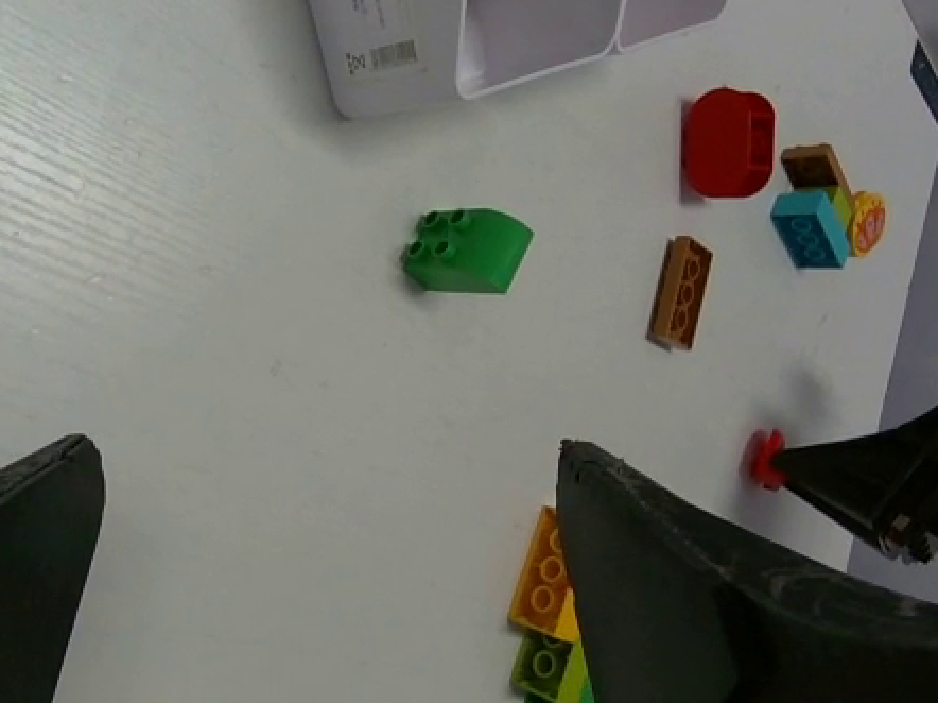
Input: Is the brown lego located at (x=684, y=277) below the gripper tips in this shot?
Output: no
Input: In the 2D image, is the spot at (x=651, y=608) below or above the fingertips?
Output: below
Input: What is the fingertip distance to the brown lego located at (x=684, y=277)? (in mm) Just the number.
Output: 415
